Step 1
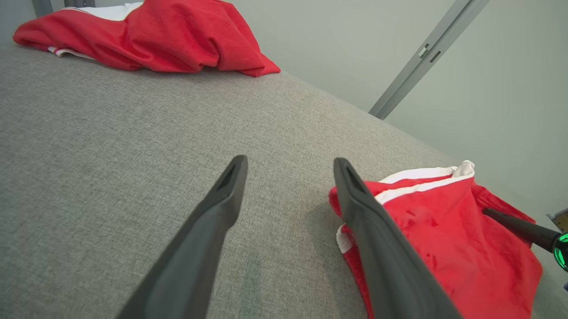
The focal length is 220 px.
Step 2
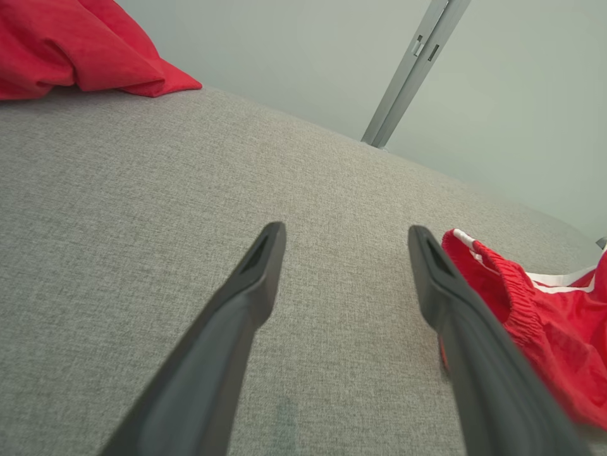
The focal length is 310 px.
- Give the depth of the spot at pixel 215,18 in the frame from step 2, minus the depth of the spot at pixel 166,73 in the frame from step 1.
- 30 cm.
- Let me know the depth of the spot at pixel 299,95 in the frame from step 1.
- 33 cm.
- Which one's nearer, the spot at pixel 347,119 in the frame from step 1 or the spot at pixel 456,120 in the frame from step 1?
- The spot at pixel 347,119 in the frame from step 1.
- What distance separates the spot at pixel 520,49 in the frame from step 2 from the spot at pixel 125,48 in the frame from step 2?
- 72 cm.
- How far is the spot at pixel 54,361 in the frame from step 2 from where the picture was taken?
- 14 cm.
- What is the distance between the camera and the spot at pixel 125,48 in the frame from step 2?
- 26 cm.
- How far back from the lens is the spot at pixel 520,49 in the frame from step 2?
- 58 cm.
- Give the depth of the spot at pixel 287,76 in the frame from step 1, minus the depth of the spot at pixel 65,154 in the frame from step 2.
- 16 cm.
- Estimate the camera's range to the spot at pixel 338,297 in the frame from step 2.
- 21 cm.
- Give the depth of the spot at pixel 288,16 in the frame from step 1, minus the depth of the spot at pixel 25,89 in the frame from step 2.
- 33 cm.
